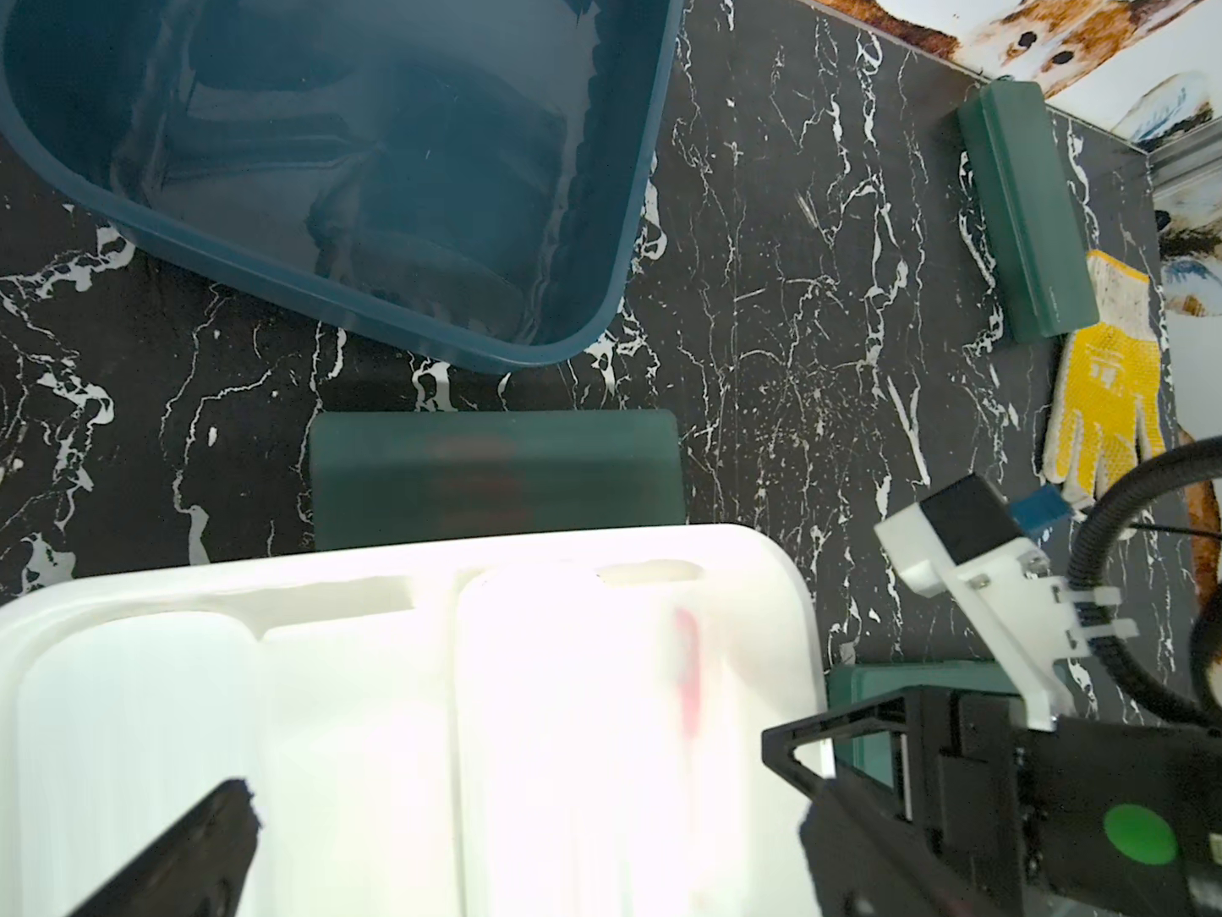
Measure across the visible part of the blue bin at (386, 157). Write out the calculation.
Physical size ≈ 23.5 cm
Edge pixels: (50, 183), (644, 183)
Size in the image = 644 − 50 = 594 px
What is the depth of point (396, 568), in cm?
22.0
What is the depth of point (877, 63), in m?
0.446
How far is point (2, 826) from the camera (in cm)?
18.4
